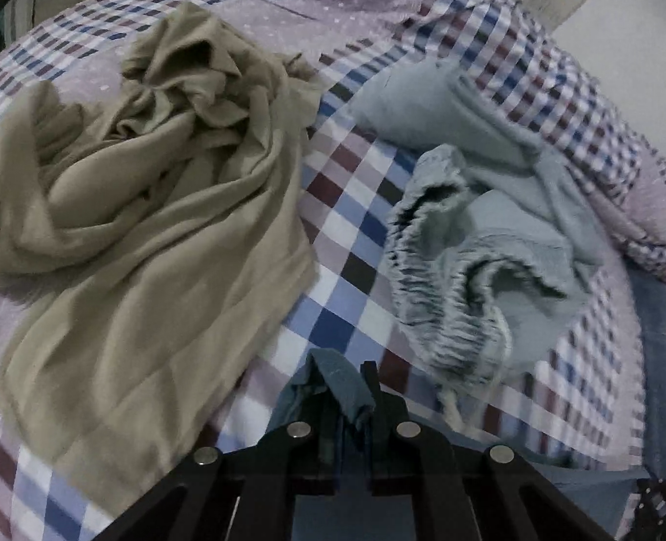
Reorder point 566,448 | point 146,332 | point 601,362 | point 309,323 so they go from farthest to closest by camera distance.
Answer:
point 601,362 > point 566,448 > point 309,323 > point 146,332

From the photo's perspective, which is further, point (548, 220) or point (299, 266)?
point (548, 220)

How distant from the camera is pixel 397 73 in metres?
0.24

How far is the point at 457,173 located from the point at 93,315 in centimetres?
22.0

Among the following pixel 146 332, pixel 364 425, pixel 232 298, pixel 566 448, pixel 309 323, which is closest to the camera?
pixel 364 425

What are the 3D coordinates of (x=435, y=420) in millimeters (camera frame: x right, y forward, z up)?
(70, 179, -102)

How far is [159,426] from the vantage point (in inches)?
3.97

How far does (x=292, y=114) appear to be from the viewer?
0.20m

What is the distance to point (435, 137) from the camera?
24.7cm

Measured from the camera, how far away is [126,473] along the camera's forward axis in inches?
3.24

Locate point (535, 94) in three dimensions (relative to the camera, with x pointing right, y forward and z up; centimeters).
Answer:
(38.8, 41.5, 35.8)

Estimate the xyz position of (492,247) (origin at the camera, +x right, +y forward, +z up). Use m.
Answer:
(0.102, 0.175, 0.016)

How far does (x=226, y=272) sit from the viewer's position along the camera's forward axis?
0.16 m

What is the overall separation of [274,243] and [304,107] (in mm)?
155

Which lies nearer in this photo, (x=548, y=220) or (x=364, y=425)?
(x=364, y=425)

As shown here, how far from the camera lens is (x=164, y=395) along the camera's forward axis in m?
0.11

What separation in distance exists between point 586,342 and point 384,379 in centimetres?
34.9

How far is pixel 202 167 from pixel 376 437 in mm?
176

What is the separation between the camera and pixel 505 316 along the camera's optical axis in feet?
0.69

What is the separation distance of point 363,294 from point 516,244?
114 mm

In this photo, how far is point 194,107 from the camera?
0.14 metres

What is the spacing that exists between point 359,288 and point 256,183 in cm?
9.5

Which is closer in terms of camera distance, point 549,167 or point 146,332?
point 146,332
